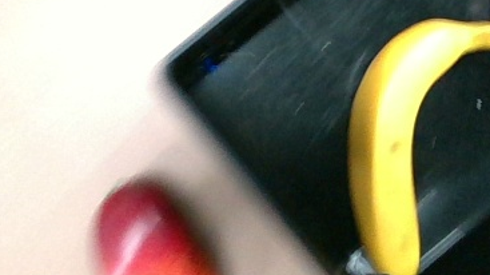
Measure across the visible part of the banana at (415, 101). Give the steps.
Physical span ≈ 15.6 cm
Endpoints: (364, 246), (444, 21)
Span in the image = √((444 - 364)² + (246 - 21)²) = 239 px
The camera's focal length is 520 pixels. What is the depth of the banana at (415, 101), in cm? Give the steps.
Depth = focal length × physical span / span in the image = 520 × 15.6 / 239 = 33.9 cm
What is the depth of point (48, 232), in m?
0.359
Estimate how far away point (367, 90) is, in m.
0.328
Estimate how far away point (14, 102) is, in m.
0.351
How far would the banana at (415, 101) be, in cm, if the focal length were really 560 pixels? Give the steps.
Depth = focal length × physical span / span in the image = 560 × 15.6 / 239 = 36.6 cm
